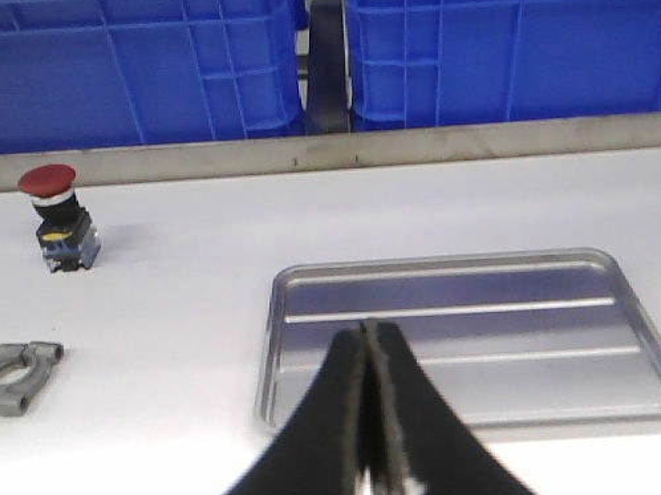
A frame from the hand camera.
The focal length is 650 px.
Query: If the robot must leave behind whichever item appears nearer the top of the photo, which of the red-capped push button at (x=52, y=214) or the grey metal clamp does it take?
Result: The grey metal clamp
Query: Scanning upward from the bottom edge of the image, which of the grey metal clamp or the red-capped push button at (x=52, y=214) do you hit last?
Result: The red-capped push button
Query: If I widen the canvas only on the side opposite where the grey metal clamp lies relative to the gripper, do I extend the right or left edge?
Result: Right
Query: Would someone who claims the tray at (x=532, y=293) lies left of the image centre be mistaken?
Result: Yes
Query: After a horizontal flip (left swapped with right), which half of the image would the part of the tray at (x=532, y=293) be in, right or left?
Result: Left
